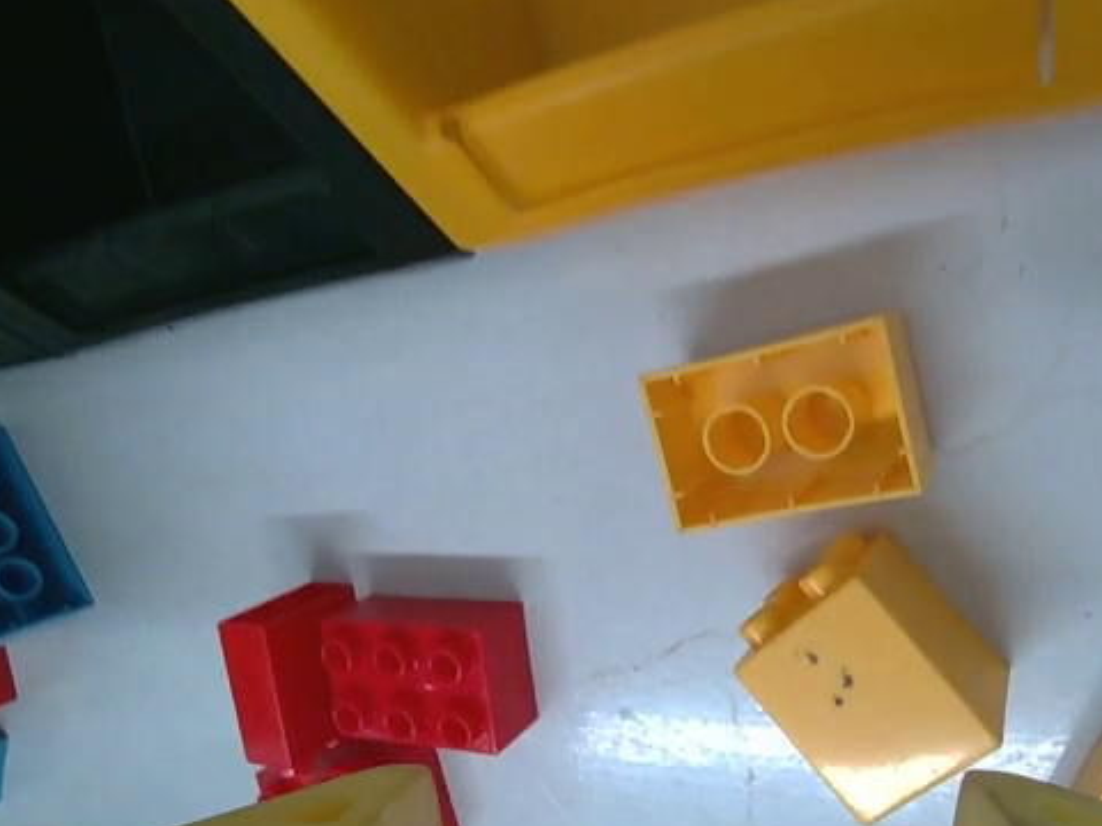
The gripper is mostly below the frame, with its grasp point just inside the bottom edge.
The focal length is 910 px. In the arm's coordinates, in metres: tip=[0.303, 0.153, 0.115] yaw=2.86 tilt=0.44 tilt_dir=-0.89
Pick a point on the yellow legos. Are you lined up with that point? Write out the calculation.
Yellow legos: at (786, 423)
Going straight down, the gripper lands at: (839, 602)
Error right in the image ≈ -0.013 m
Error up in the image ≈ 0.031 m
Image right, in the arm's axes = (cos(yaw), sin(yaw)) = (cos(2.86), sin(2.86)) = (-0.961, 0.278)
Image up, in the arm's axes = (-sin(yaw), cos(yaw)) = (-0.278, -0.961)
Move = error right × image right + error up × image up = -0.013 × (-0.961, 0.278) + 0.031 × (-0.278, -0.961) = (0.004, -0.033) m
Goal = tip + move = (0.303, 0.153) + (0.004, -0.033) = (0.307, 0.120) m
Length of the move = √(0.004² + (-0.033)²) = 0.033 m
Lined up (within 0.02 m)? 0.033 ≥ 0.02, so no
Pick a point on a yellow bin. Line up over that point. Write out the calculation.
Yellow bin: at (710, 79)
Going straight down, the gripper lands at: (839, 602)
Error right in the image ≈ -0.021 m
Error up in the image ≈ 0.084 m
Image right, in the arm's axes = (cos(yaw), sin(yaw)) = (cos(2.86), sin(2.86)) = (-0.961, 0.278)
Image up, in the arm's axes = (-sin(yaw), cos(yaw)) = (-0.278, -0.961)
Move = error right × image right + error up × image up = -0.021 × (-0.961, 0.278) + 0.084 × (-0.278, -0.961) = (-0.003, -0.087) m
Goal = tip + move = (0.303, 0.153) + (-0.003, -0.087) = (0.300, 0.066) m
Length of the move = √((-0.003)² + (-0.087)²) = 0.087 m
Already lined up (within 0.02 m)? 0.087 ≥ 0.02, so no
